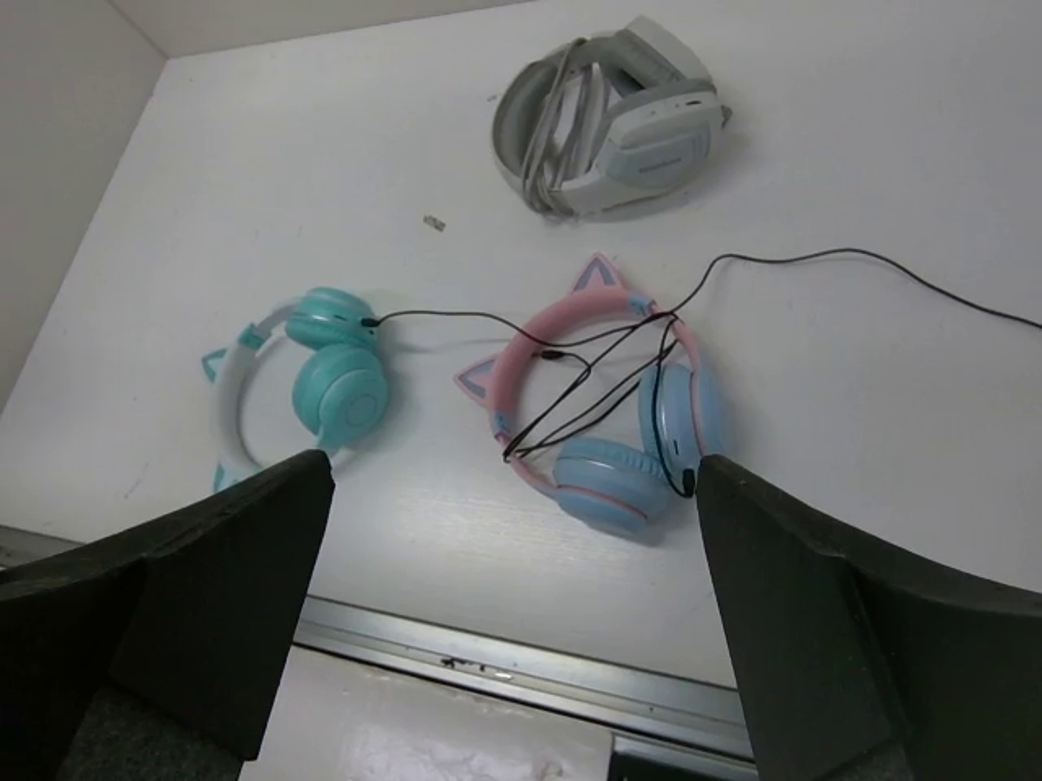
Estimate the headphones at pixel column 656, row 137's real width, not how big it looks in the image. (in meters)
0.209
